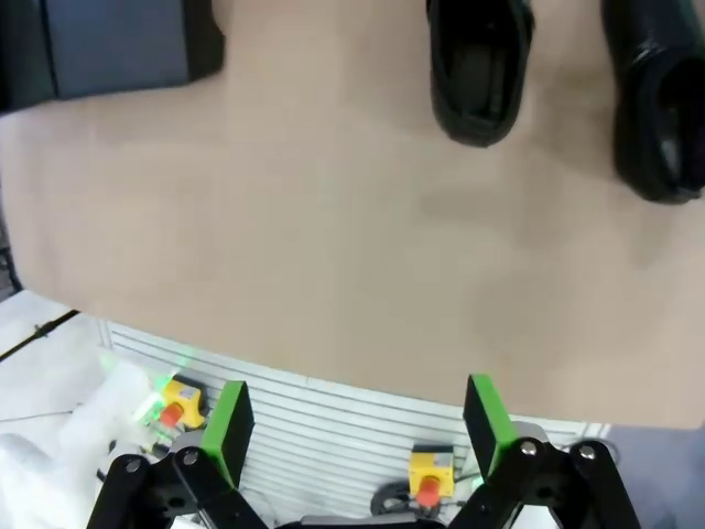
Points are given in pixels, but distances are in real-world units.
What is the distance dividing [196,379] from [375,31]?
69.5cm

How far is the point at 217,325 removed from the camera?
19.32 inches

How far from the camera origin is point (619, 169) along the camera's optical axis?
299 mm

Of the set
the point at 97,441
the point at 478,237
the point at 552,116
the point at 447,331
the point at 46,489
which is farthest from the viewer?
the point at 97,441

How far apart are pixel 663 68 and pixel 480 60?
0.474 feet

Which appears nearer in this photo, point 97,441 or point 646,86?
point 646,86

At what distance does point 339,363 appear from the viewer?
46.1cm

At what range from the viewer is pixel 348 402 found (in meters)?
0.659

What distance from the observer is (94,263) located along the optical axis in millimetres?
518

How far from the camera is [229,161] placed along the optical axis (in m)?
0.403

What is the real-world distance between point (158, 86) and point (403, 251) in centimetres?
29.5

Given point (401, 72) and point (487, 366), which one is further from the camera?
point (487, 366)

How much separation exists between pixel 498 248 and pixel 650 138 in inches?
7.01

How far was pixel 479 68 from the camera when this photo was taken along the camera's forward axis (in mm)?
248

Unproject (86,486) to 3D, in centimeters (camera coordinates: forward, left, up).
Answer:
(53.3, 48.5, -39.2)

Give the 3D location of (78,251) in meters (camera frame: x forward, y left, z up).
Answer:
(0.520, 0.428, 0.028)

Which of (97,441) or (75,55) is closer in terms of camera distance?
(75,55)

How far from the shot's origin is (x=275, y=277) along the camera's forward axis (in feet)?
1.446

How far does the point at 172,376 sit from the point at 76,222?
1.297 ft

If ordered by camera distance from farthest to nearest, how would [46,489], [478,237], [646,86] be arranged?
[46,489] → [478,237] → [646,86]

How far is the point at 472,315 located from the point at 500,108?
0.217 meters

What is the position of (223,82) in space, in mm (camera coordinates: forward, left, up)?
(372, 137, 196)

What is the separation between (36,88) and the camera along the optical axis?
1.166 feet
